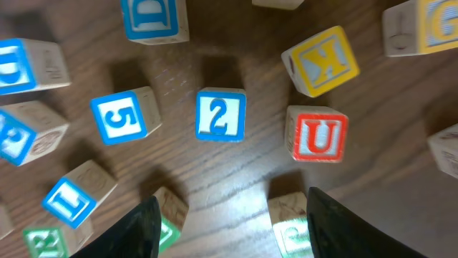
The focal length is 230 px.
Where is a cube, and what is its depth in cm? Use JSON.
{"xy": [33, 127], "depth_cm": 15.0}
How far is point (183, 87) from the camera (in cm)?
16.8
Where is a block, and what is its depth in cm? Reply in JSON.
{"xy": [320, 61], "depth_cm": 13.0}
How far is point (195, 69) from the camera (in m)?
0.165
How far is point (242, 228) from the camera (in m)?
0.193
